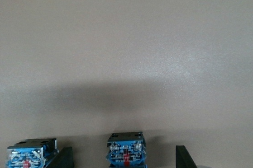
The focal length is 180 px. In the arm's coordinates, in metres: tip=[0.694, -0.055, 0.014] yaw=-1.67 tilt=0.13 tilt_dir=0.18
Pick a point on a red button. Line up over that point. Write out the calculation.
Red button: at (125, 153)
Where the gripper would land: (124, 149)
Error right in the image: about 0.001 m
Error up in the image: about -0.004 m
Image right, in the arm's axes = (cos(yaw), sin(yaw)) = (cos(-1.67), sin(-1.67)) = (-0.099, -0.995)
Image up, in the arm's axes = (-sin(yaw), cos(yaw)) = (0.995, -0.099)
Move = error right * image right + error up * image up = 0.001 * (-0.099, -0.995) + (-0.004) * (0.995, -0.099) = (-0.004, -0.001) m
New position = tip + move = (0.694, -0.055) + (-0.004, -0.001) = (0.690, -0.056) m
Length of the move = sqrt((-0.004)^2 + (-0.001)^2) = 0.004 m
Lined up to begin with (within 0.02 m)? 0.004 < 0.02, so yes
